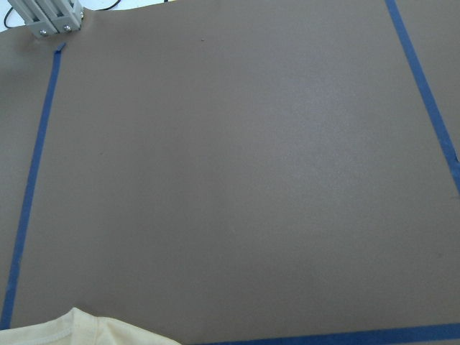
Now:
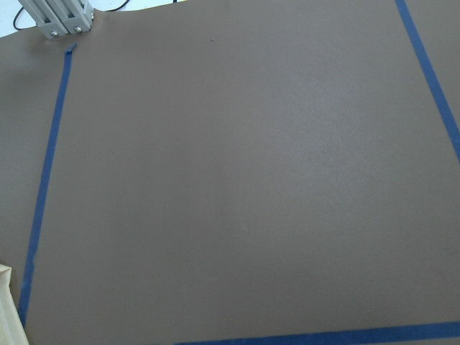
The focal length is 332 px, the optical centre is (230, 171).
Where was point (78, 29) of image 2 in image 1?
[68, 28]
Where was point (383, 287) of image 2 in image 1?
[370, 290]
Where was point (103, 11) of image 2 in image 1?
[93, 10]
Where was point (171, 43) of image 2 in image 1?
[161, 43]
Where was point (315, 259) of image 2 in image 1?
[302, 261]
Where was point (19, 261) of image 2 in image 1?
[4, 263]
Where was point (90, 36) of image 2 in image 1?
[80, 35]
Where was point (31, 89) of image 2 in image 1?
[19, 88]
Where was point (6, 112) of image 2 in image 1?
out of view
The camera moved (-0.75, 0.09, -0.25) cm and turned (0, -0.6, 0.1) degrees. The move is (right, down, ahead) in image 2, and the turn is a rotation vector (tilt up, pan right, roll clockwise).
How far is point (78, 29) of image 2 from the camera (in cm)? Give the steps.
In image 1: (68, 28)
Lens distortion: small
Corrected for the turn = (68, 28) rotated by (0, 0.6, -0.1) degrees = (72, 29)
Shift in x = 72 − 78 = -6 px, too small to triangulate
Depth ≈ 42.3 cm
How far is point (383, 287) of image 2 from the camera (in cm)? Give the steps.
In image 1: (370, 290)
Lens distortion: small
Corrected for the turn = (370, 290) rotated by (0, 0.6, -0.1) degrees = (374, 290)
Shift in x = 374 − 383 = -9 px, too small to triangulate
Depth ≈ 25.1 cm
